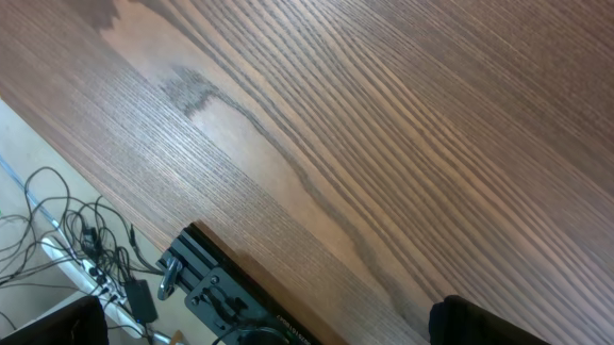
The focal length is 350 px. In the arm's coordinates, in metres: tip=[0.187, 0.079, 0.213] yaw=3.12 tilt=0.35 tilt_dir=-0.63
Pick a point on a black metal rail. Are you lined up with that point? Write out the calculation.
Black metal rail: at (212, 279)
Going straight down, the gripper lands at: (348, 168)
Gap right in the image ≈ -0.126 m
Gap up in the image ≈ -0.119 m
Image right, in the arm's axes = (cos(yaw), sin(yaw)) = (cos(3.12), sin(3.12)) = (-1.000, 0.022)
Image up, in the arm's axes = (-sin(yaw), cos(yaw)) = (-0.022, -1.000)
Move = gap right × image right + gap up × image up = -0.126 × (-1.000, 0.022) + (-0.119) × (-0.022, -1.000) = (0.129, 0.116) m
New position = tip + move = (0.187, 0.079) + (0.129, 0.116) = (0.316, 0.195) m
Length of the move = √(0.129² + 0.116²) = 0.173 m
Lined up (within 0.02 m)? 0.173 ≥ 0.02, so no
